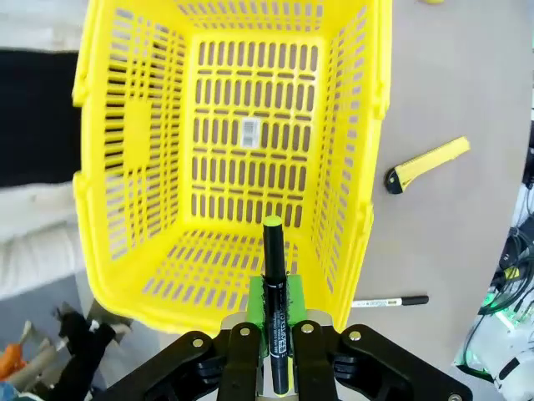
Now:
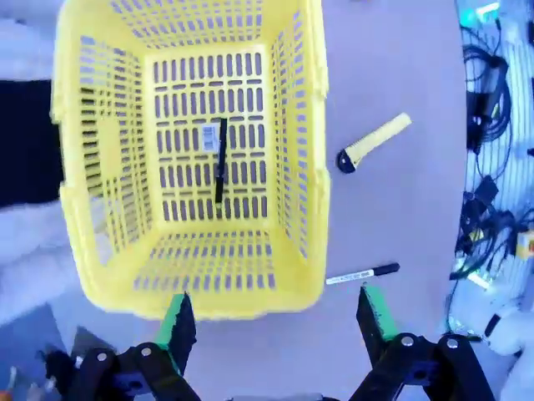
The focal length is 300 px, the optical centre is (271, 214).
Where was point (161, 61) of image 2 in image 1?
[208, 42]
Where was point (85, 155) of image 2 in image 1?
[106, 143]
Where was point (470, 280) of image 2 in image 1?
[496, 317]
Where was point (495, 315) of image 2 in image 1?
[514, 359]
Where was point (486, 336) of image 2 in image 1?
[500, 378]
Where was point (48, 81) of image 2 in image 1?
[76, 55]
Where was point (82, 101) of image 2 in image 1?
[109, 82]
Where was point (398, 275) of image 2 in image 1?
[425, 308]
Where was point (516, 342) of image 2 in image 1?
[527, 391]
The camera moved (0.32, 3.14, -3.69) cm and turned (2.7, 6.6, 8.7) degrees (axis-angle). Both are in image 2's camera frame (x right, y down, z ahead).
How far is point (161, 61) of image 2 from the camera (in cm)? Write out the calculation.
In image 1: (208, 42)
Lens distortion: too large to triangulate
Depth by eye ≈ 39.0 cm
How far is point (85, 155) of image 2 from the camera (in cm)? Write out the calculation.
In image 1: (106, 143)
Lens distortion: too large to triangulate
Depth by eye ≈ 26.9 cm
